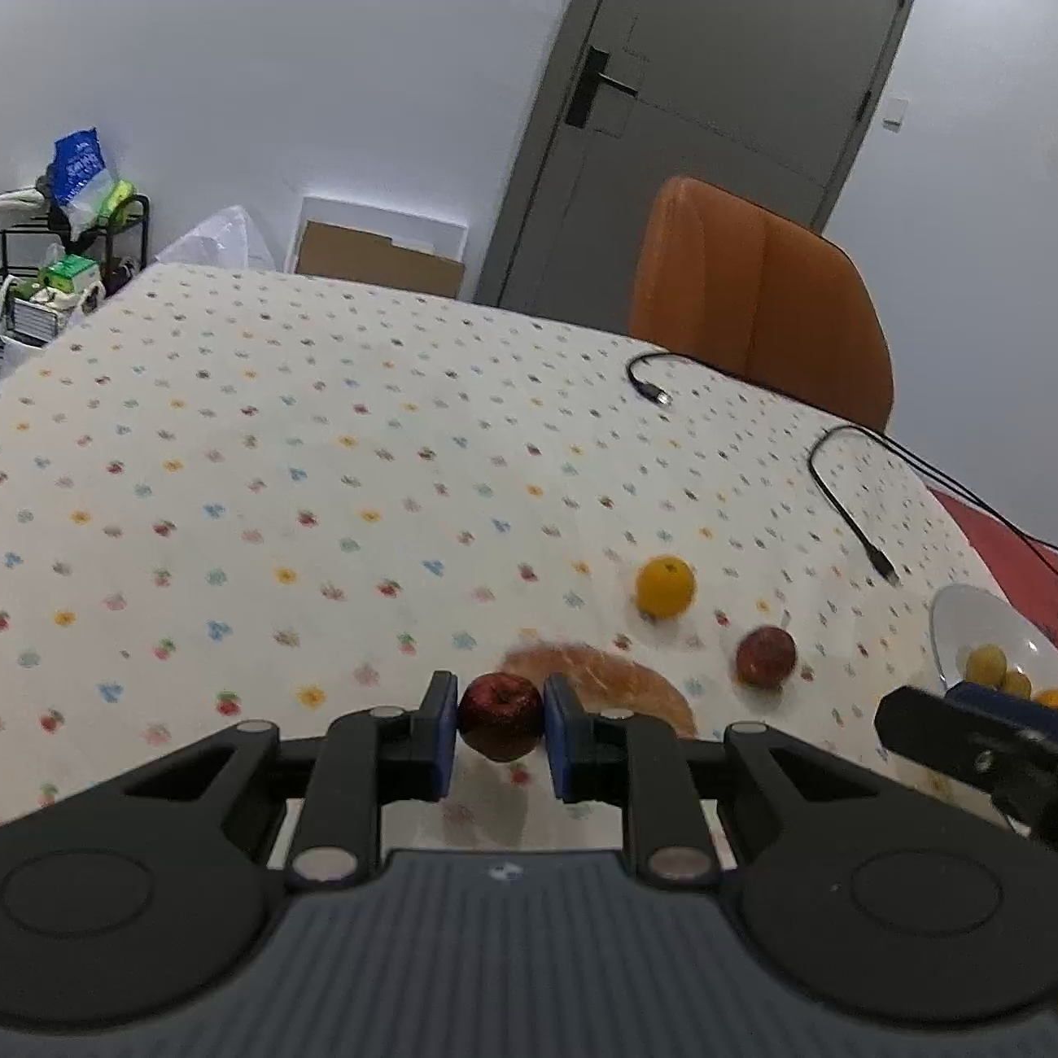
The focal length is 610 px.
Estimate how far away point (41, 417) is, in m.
0.223
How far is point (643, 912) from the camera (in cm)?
5.2
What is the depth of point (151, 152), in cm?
120.9
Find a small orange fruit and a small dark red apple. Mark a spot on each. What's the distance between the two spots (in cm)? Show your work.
Small orange fruit: at (666, 582), depth: about 23.4 cm
Small dark red apple: at (499, 718), depth: about 13.5 cm
Gap in the image plane: about 7.0 cm
Depth gap = 23.4 - 13.5 = 9.9 cm
Distance = sqrt(gap in the image plane^2 + depth gap^2) = sqrt(7.0^2 + 9.9^2) = 12.1 cm
